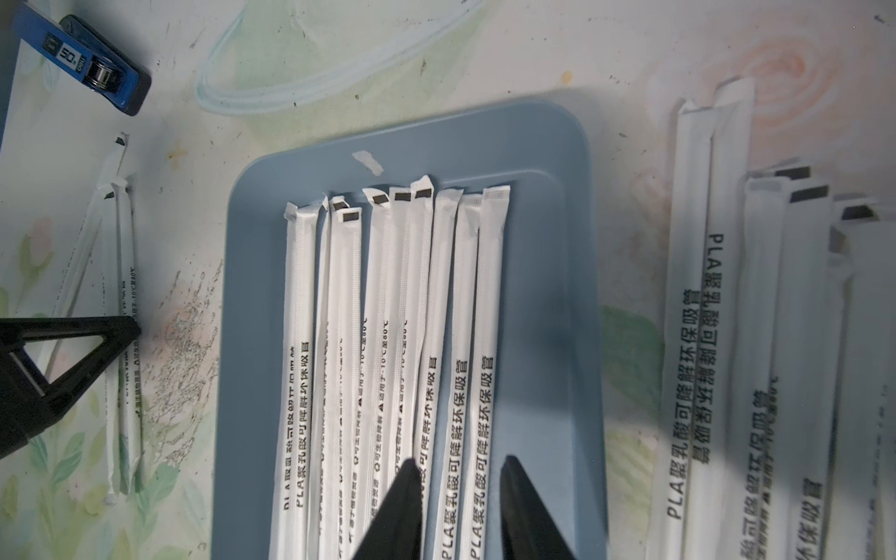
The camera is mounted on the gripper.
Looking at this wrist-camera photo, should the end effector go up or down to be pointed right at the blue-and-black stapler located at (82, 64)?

up

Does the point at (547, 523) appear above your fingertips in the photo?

no

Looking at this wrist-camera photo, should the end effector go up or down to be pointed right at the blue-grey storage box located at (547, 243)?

up

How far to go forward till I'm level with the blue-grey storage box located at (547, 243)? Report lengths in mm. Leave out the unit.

86

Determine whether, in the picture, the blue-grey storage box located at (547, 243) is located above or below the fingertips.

above

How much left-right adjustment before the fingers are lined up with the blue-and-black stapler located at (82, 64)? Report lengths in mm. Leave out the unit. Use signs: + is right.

-291

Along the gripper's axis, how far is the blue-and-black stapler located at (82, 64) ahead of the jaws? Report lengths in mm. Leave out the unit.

230

